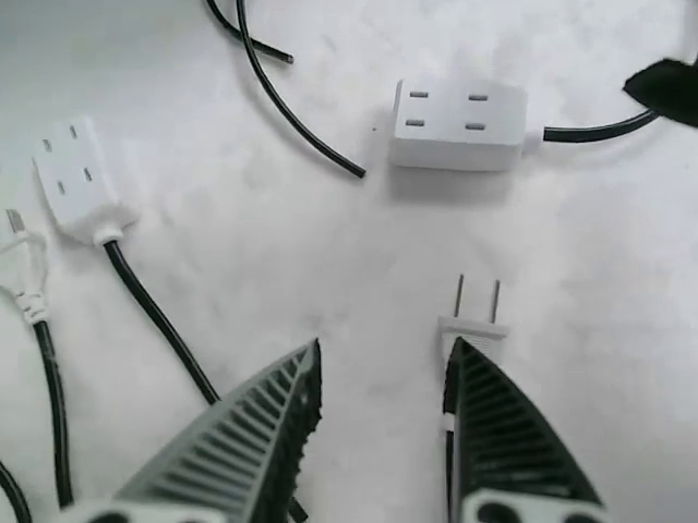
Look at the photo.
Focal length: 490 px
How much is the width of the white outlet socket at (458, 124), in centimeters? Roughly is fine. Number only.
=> 3
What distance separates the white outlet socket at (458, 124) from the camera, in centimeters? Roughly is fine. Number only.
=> 18
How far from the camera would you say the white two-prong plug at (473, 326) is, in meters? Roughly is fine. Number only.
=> 0.17
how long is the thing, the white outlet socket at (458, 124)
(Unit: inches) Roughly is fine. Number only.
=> 2
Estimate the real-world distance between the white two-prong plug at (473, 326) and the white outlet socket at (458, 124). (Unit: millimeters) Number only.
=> 72
